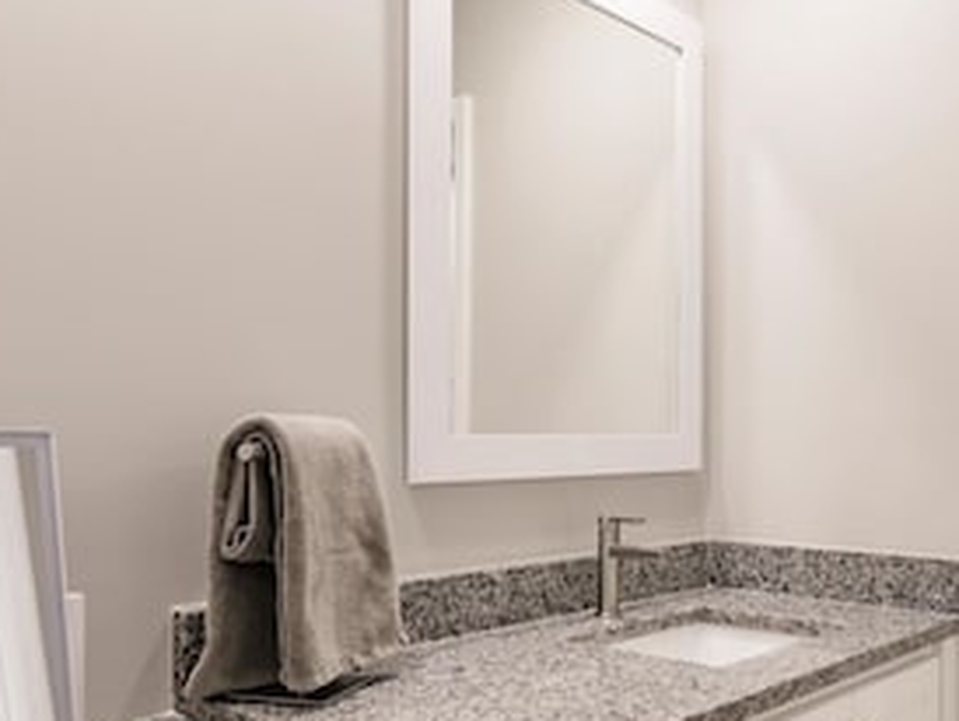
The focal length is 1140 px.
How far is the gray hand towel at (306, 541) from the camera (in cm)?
144.4
